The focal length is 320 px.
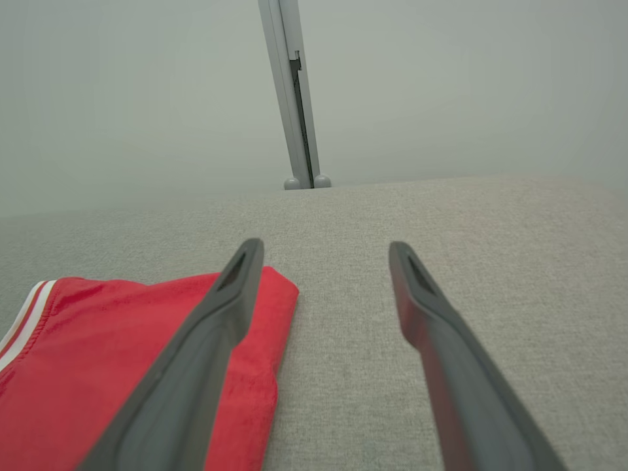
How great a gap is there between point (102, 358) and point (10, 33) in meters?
0.780

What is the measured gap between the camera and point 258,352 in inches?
8.01

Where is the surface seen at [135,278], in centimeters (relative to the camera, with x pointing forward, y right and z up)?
(32.0, -17.4, -4.2)

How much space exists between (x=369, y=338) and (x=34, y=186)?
994mm

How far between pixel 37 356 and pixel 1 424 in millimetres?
47

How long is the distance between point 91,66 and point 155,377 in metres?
0.796

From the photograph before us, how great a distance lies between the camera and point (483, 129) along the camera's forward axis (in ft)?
2.010

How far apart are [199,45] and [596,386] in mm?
718

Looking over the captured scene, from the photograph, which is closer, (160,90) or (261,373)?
(261,373)

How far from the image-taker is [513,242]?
289mm

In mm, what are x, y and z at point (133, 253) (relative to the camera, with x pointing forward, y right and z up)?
(359, -197, -20)

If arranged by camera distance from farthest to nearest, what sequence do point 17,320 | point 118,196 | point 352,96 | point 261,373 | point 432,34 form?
1. point 118,196
2. point 352,96
3. point 432,34
4. point 17,320
5. point 261,373

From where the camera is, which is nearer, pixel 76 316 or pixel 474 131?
pixel 76 316

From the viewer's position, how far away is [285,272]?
0.294 metres

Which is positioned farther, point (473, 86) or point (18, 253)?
point (473, 86)

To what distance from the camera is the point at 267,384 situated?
0.192m

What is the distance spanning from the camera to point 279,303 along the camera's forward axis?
0.236 meters

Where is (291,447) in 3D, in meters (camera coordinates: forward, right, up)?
(0.183, -0.013, -0.122)

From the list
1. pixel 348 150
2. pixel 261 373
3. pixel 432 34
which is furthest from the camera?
pixel 348 150

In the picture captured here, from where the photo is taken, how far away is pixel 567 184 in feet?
1.237

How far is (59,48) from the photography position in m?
0.625

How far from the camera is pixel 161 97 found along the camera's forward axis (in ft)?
2.161

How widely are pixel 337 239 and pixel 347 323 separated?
106mm
